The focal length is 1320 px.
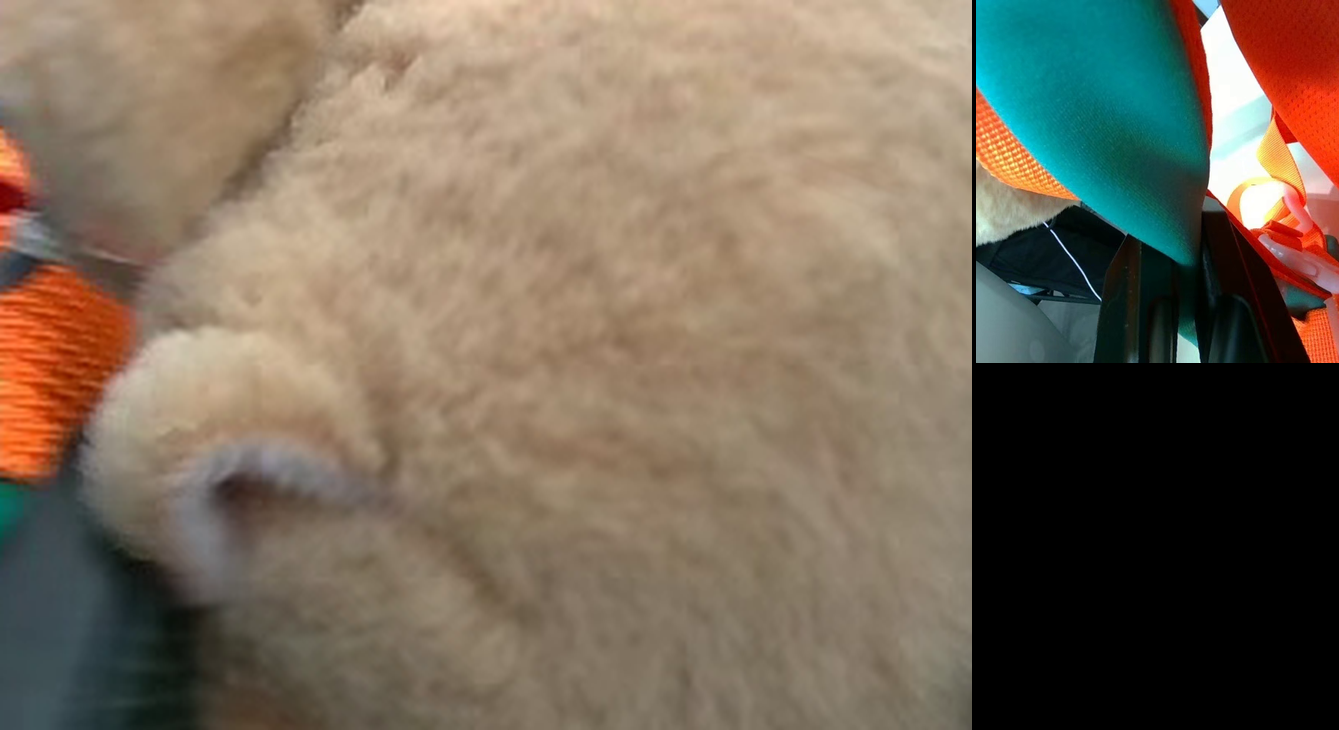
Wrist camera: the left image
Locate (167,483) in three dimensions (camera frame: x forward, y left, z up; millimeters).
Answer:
(66, 16, -6)

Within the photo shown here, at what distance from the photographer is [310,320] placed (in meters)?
0.07

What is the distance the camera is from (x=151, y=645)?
0.07m

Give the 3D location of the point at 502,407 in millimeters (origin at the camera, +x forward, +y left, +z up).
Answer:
(68, -1, -2)

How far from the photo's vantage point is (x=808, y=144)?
69 mm

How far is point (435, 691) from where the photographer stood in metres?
0.07

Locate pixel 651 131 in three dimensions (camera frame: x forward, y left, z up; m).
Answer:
(0.070, -0.009, 0.013)

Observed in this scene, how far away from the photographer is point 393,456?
6.9 cm

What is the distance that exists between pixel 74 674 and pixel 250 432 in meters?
0.01

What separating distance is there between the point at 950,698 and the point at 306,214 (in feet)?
0.14

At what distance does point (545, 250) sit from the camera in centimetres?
6.9

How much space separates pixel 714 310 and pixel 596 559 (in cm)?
1.4

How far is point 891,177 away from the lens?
6.9 cm

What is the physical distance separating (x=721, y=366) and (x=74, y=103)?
0.04m

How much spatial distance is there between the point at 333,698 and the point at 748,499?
24mm

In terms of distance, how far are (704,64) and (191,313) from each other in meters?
0.03

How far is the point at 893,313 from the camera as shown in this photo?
6.8 centimetres

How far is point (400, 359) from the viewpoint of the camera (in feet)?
0.23
